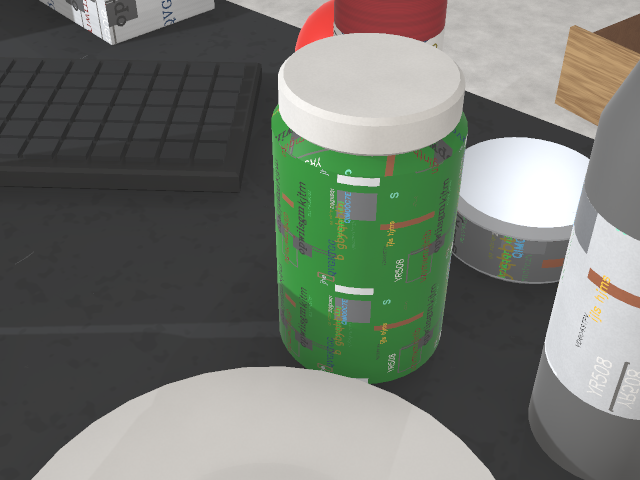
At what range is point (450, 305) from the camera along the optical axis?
1.301 ft

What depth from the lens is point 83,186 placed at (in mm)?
465

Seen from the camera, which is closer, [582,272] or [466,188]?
[582,272]

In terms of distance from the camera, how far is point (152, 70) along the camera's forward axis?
53.9 cm

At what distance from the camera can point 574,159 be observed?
0.43 m

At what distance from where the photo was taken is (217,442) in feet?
1.07

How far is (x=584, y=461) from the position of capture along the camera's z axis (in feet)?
1.04

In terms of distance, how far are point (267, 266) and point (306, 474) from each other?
126 millimetres

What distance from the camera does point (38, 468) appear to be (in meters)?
0.33

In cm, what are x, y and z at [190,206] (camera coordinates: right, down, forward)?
(-7.0, -1.8, 45.6)

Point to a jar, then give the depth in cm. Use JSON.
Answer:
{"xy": [366, 201], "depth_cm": 29.1}

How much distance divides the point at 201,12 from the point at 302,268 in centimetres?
38.0

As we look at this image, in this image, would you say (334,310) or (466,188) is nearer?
(334,310)

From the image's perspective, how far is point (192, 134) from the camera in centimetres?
48.0

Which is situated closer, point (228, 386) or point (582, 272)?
point (582, 272)

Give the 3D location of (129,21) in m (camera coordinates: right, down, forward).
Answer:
(-0.136, -0.156, 0.603)

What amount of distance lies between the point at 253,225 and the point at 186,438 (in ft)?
0.48

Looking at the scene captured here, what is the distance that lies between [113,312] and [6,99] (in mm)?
192
